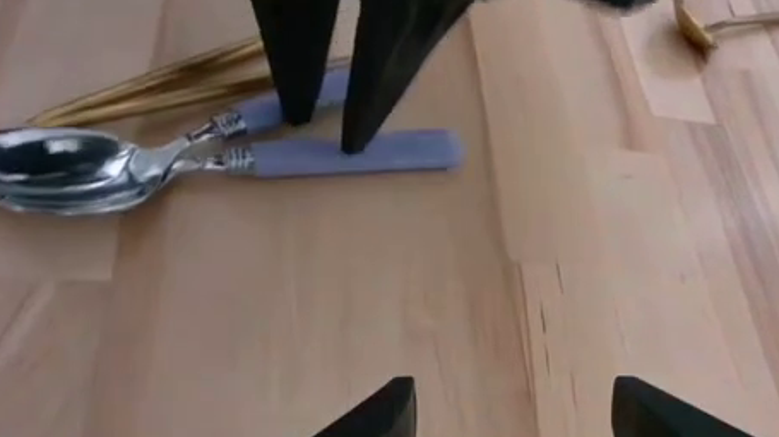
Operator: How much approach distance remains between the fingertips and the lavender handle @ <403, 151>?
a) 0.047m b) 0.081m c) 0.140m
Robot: c)
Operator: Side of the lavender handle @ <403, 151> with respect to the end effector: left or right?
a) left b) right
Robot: a)
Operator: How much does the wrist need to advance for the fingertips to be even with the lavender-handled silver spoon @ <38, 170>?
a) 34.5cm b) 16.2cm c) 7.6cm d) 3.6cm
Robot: c)
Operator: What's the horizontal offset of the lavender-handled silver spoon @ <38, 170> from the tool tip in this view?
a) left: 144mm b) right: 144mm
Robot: a)
